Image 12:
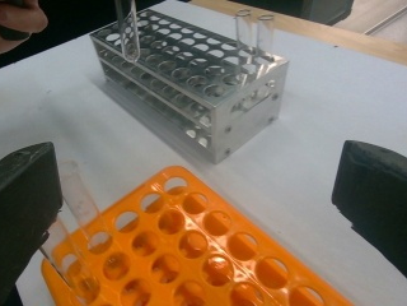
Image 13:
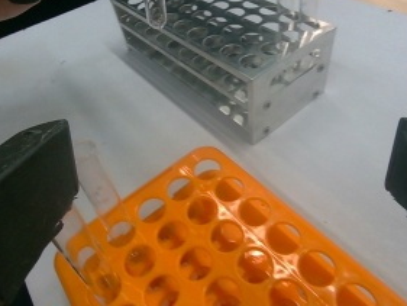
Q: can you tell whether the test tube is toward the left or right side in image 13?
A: Left
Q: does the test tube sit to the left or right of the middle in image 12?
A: Left
